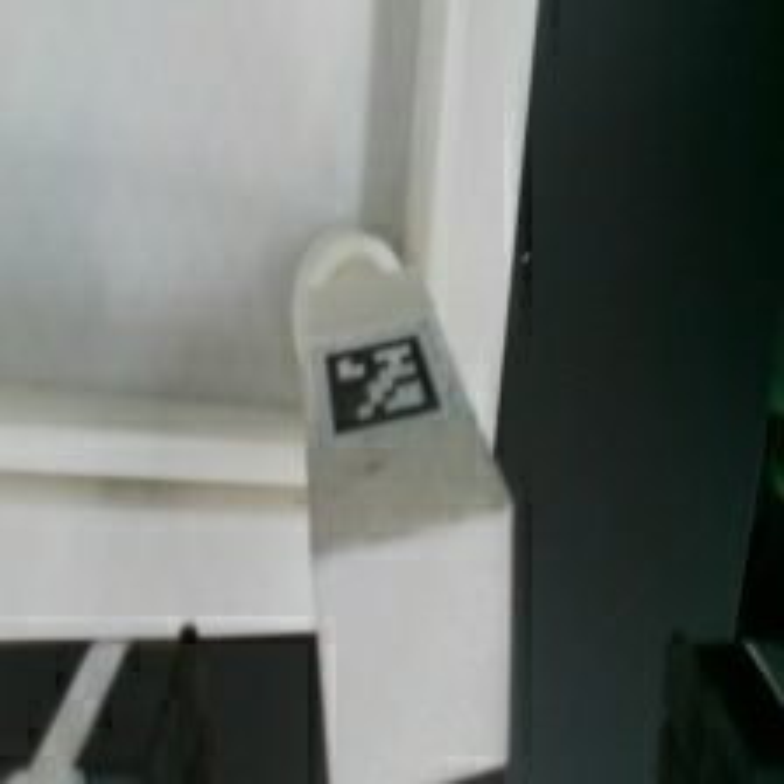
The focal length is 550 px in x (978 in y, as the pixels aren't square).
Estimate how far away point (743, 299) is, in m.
0.23
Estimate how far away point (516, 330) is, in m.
0.20
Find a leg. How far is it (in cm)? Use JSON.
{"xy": [379, 439], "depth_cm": 9.7}
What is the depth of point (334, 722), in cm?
8.6
